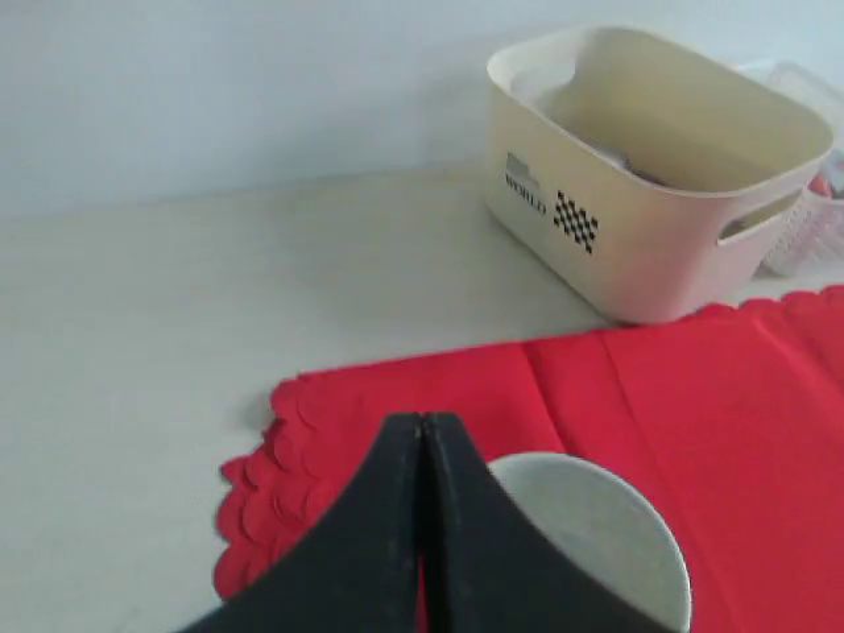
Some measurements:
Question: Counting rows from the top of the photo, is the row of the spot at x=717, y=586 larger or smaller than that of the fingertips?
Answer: larger

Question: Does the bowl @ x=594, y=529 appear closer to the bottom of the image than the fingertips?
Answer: yes

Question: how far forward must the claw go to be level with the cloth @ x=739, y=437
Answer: 276 mm

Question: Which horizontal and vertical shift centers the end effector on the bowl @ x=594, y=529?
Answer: right: 102 mm / down: 199 mm

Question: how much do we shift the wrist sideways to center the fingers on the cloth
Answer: right: 213 mm

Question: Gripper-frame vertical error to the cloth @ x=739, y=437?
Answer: down: 177 mm

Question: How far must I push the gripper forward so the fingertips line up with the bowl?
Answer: 212 mm

